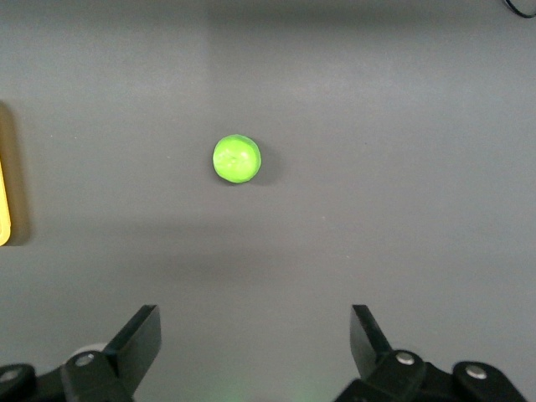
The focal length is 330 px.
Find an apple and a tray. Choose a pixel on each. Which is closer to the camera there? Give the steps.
Apple: at (238, 158), depth ≈ 49.7 cm
Tray: at (4, 201), depth ≈ 56.9 cm
Compare the depths: 49.7 < 56.9
Closer to the camera: apple
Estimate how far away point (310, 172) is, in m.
0.56
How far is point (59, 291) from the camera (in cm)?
62.5
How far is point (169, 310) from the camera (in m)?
0.63
